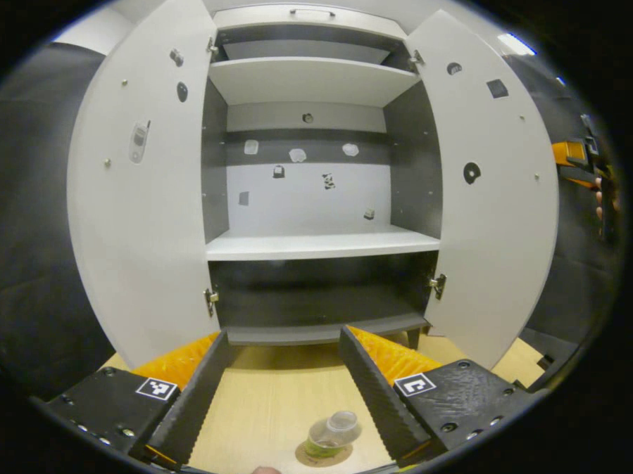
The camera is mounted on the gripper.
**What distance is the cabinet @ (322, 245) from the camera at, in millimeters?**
406 mm.

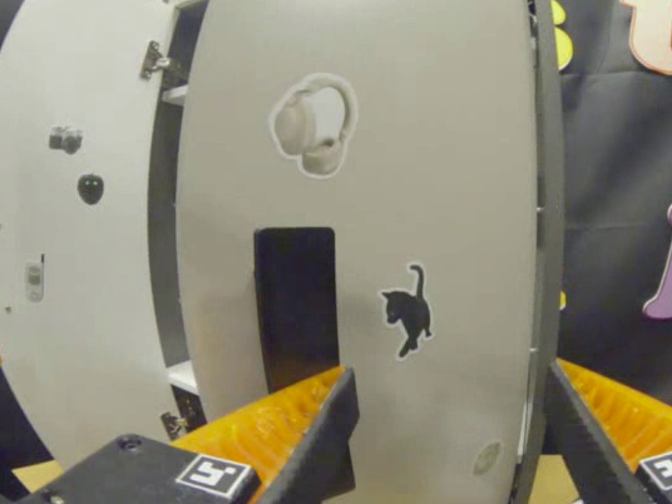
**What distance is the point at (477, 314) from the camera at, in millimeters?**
270 mm.

